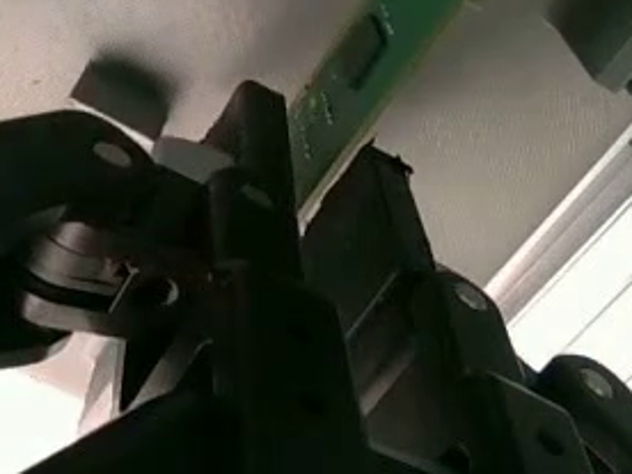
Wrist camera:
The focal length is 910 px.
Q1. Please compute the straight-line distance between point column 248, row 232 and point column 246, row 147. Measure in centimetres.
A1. They're about 2.5cm apart.

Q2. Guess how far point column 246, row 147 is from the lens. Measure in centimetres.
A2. Somewhere near 13.1cm.

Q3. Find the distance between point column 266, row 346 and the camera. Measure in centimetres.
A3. Roughly 8.8cm from the viewpoint.

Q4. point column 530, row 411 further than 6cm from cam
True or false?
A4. true

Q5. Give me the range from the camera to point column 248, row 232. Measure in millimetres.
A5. It's 110mm away.

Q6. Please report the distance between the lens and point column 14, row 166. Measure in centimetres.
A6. I'd say 10.4cm.

